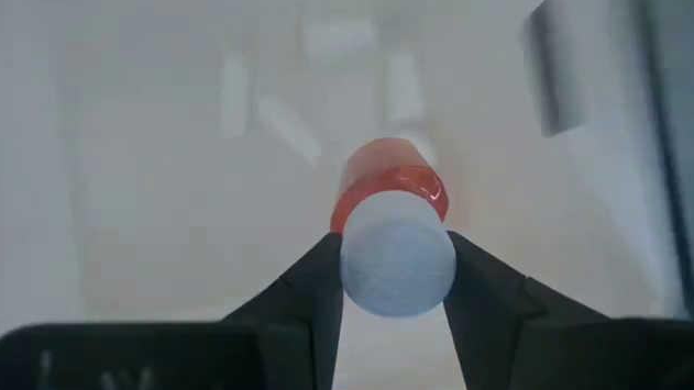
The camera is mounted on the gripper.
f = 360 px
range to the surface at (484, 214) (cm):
37
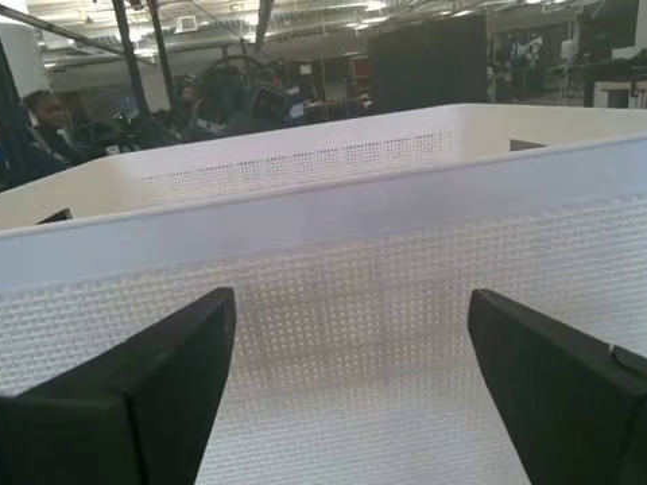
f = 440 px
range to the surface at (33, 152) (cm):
68
